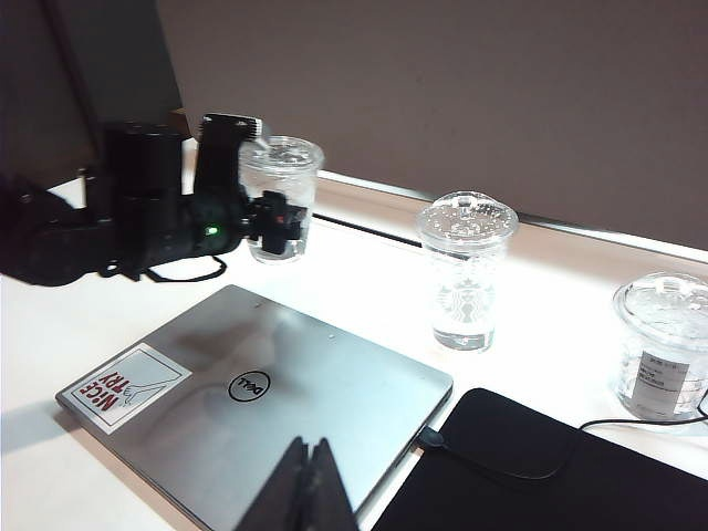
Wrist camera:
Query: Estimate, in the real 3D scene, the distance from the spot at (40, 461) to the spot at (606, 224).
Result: 0.707 metres.
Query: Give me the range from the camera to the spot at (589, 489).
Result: 0.384 metres.
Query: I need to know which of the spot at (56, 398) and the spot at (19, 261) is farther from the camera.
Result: The spot at (56, 398).
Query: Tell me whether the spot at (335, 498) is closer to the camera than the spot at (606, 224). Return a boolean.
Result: True
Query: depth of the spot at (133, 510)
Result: 0.403 metres.
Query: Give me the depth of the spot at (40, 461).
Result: 0.451 metres.
